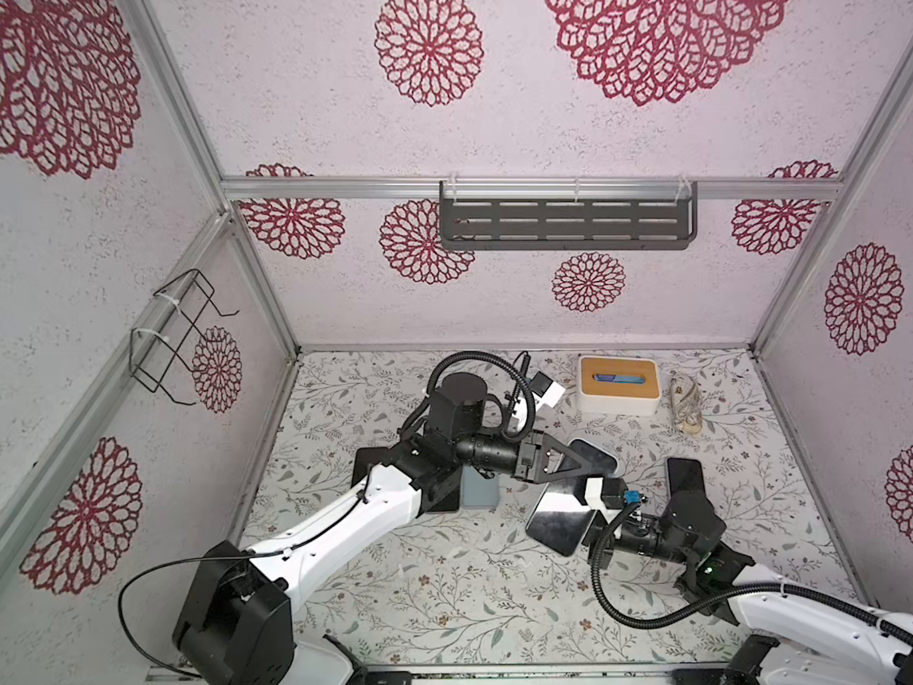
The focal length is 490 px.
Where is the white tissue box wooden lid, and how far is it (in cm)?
(606, 385), 110.4 cm
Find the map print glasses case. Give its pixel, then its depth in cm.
(684, 395), 110.4 cm
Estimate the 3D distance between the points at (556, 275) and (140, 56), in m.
0.81
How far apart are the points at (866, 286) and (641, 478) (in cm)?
55.3
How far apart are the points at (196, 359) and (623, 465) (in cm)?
84.8
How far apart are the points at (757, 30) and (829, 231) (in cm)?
42.6
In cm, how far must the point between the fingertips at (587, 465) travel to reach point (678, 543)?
14.8
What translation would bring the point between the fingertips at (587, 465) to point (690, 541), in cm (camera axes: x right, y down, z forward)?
11.7, 8.5, -5.8
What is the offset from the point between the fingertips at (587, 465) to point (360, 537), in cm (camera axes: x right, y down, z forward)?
-26.0, 5.3, -15.2
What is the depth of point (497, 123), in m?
0.87
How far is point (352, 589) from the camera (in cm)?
86.6
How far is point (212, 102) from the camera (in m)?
0.84
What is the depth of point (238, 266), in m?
1.04
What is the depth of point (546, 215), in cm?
94.9
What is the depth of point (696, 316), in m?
1.23
